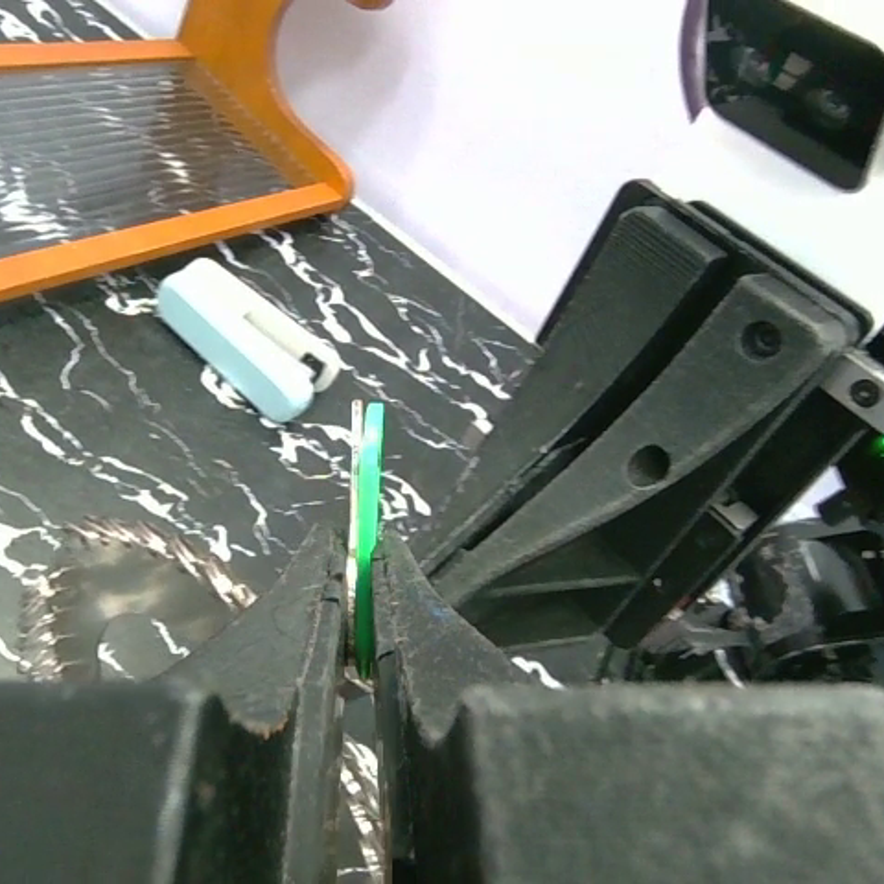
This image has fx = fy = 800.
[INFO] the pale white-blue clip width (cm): 5.1
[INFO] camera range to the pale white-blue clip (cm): 43.6
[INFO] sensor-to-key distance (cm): 13.0
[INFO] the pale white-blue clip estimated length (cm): 10.4
